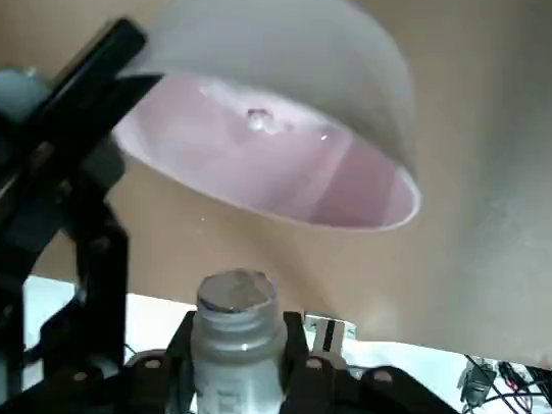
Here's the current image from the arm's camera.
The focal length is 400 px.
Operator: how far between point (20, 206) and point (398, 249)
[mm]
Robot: 450 millimeters
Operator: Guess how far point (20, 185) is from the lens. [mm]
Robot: 107 millimeters
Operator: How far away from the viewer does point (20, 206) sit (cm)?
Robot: 10.4 centimeters
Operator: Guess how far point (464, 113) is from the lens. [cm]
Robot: 37.6 centimeters
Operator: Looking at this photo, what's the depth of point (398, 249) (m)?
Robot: 0.493 meters
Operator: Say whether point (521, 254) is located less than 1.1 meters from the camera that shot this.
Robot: yes
